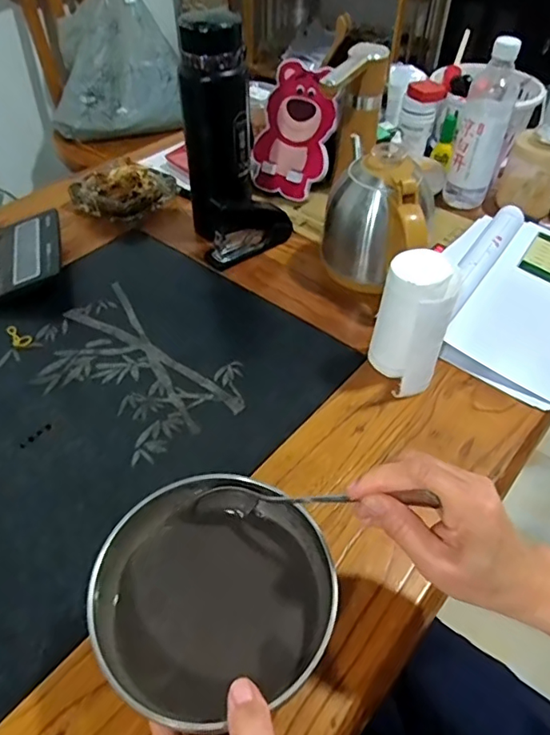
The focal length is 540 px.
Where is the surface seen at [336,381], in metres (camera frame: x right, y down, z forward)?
(0.067, 0.015, 0.592)

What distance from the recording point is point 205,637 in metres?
0.360

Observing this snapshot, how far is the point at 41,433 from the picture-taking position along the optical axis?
549 mm

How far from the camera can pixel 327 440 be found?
0.530m

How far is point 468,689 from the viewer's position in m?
0.521

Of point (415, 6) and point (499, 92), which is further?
point (415, 6)

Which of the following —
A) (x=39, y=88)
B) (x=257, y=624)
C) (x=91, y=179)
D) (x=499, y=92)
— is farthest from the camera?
(x=39, y=88)

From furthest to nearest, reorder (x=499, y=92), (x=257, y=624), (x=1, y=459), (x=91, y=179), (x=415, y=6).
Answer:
(x=415, y=6)
(x=91, y=179)
(x=499, y=92)
(x=1, y=459)
(x=257, y=624)

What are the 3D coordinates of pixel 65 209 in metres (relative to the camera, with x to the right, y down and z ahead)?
(-0.317, -0.238, 0.816)

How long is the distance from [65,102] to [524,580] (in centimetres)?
156.4

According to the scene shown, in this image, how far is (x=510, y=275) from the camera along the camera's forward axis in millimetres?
709

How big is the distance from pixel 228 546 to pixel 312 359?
26.9cm

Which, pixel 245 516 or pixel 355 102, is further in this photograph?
pixel 355 102

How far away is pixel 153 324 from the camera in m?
0.663

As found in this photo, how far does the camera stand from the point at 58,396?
0.580 m

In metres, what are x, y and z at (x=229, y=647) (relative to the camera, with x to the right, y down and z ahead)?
(-0.030, 0.185, 0.358)

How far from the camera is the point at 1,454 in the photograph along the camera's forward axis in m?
0.529

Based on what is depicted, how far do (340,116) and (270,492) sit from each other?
60.4 cm

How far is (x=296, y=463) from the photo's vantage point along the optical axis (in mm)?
512

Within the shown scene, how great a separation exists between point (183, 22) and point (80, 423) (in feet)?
1.470

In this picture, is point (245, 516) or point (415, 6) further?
point (415, 6)

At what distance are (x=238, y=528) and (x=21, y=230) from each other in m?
0.546

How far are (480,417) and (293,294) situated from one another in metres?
0.268
